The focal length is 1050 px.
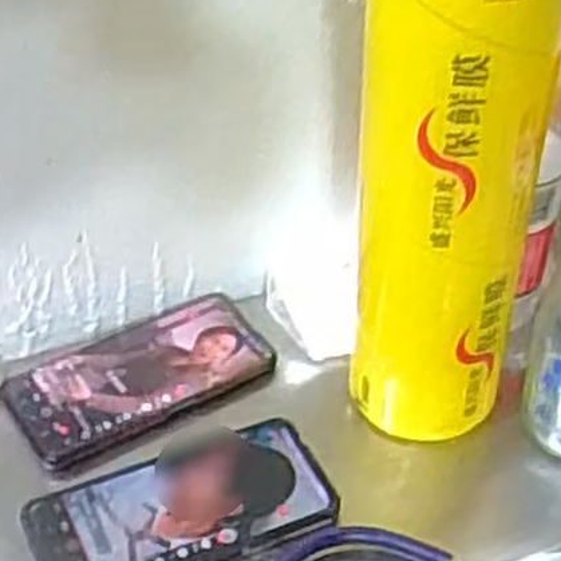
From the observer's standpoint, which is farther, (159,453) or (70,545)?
(159,453)

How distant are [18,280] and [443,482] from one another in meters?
0.294

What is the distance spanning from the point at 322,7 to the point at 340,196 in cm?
12.6

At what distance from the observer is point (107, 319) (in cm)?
70.0

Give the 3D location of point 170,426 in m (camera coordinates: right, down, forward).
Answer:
(-0.067, 0.089, 0.633)

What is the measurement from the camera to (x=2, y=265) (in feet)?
2.109

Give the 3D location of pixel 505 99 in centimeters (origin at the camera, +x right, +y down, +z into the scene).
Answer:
(9.9, -7.9, 47.2)

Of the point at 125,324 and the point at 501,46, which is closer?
the point at 501,46

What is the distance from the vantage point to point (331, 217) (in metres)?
0.697

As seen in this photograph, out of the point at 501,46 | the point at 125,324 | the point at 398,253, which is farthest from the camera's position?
the point at 125,324

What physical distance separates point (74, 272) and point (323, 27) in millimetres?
214

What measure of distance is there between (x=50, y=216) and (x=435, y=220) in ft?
0.808

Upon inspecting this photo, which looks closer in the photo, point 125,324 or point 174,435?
point 174,435

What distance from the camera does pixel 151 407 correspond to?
637 mm

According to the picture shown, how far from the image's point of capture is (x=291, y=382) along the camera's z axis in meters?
0.682

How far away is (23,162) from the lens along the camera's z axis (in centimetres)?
61.2

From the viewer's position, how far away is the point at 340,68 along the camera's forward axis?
64.9 centimetres

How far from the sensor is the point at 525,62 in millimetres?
460

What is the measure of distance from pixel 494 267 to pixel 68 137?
0.835 ft

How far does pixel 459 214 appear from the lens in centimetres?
51.4

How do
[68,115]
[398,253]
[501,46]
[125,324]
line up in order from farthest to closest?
[125,324] > [68,115] > [398,253] > [501,46]

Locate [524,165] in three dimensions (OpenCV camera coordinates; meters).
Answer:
(0.116, -0.054, 0.504)

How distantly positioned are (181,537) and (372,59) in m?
0.267
